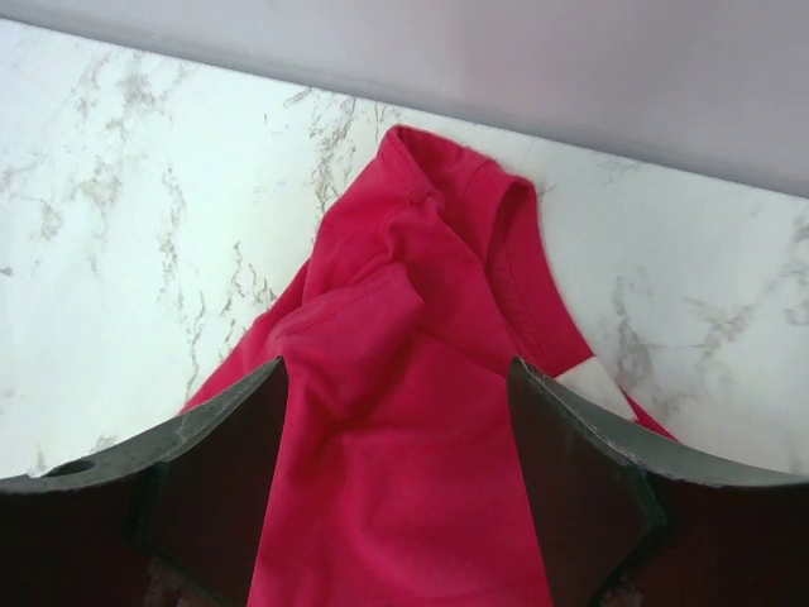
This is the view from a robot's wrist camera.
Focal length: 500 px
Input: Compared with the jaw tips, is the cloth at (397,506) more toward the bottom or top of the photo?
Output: bottom
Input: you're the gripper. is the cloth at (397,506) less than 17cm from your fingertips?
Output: yes
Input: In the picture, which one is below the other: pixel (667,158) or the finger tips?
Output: the finger tips
